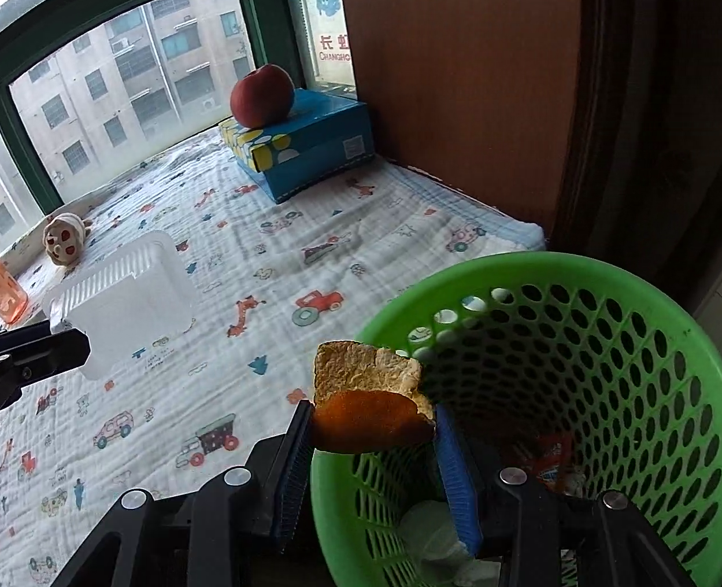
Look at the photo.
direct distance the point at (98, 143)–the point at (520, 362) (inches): 35
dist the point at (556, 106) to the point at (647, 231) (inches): 16
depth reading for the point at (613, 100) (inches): 8
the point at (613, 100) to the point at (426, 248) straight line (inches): 9
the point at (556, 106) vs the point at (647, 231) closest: point at (556, 106)
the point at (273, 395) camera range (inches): 10
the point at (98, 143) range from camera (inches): 23
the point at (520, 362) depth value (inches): 11
